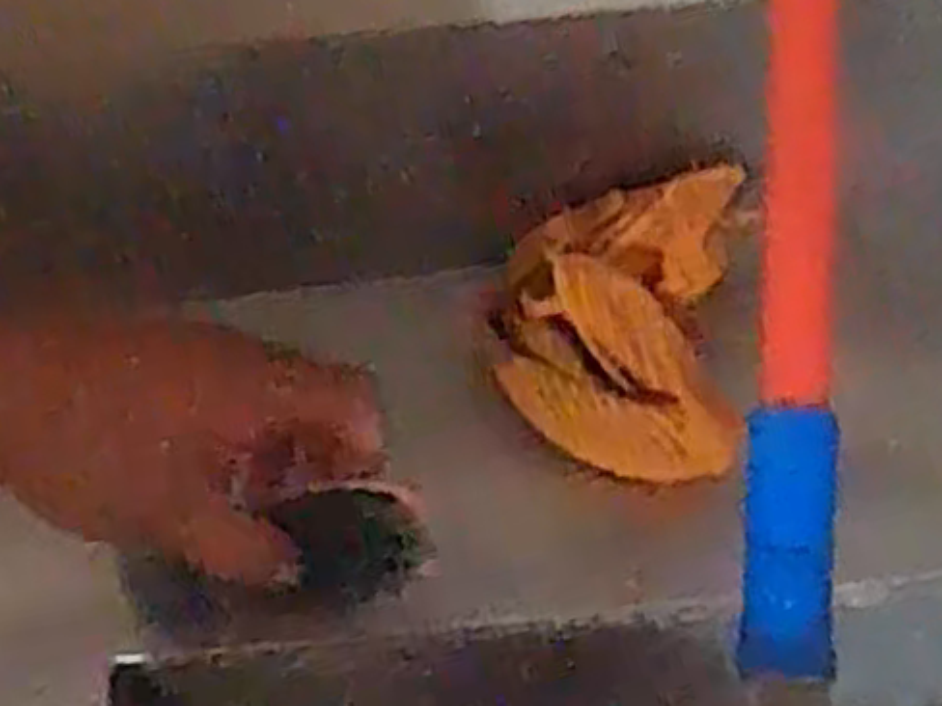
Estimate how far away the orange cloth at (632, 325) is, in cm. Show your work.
Edge pixels: (673, 175), (671, 483)
Physical size ≈ 14.6 cm
Size in the image = √((673 - 671)² + (483 - 175)²) = 308 px
Focal length ≈ 1340 px
Distance = focal length · physical size / size in the image = 1340 · 14.6 / 308 = 63.5 cm
